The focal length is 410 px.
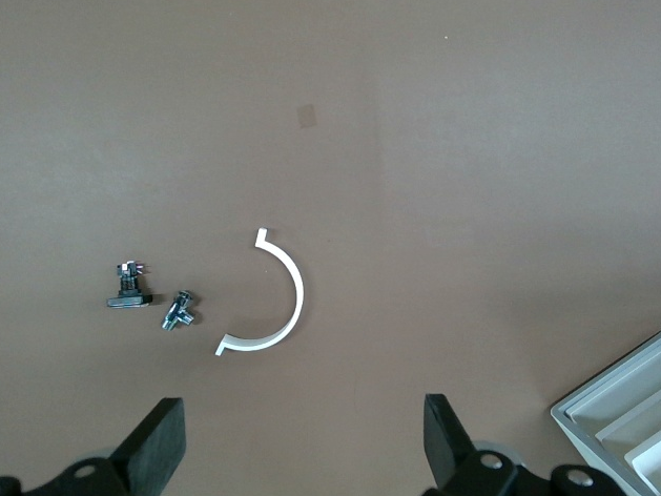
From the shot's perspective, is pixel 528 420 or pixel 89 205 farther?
pixel 528 420

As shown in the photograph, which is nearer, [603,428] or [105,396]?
[603,428]

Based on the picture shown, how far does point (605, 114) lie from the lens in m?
0.561

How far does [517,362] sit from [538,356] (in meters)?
0.032

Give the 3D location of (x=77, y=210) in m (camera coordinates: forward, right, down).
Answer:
(0.579, -0.362, -0.053)

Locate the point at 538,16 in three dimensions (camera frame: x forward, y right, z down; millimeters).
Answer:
(546, 281, -313)

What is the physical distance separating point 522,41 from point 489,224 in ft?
0.825

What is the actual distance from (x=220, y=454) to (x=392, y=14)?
2.257 feet

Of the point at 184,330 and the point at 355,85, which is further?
the point at 184,330

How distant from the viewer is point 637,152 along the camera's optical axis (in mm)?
567

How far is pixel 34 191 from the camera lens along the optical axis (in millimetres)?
576

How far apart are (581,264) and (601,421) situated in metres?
0.225

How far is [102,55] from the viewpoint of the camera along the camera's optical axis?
1.815ft

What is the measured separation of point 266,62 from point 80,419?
59.8 centimetres

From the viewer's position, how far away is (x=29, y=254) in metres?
0.587

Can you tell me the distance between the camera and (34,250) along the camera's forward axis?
58.6 cm

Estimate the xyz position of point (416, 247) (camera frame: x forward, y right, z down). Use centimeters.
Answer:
(58.5, 12.4, -0.1)

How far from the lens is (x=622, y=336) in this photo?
1.964ft

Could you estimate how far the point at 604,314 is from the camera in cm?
59.5

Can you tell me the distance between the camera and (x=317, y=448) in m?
0.623

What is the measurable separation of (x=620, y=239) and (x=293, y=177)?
47.9 cm
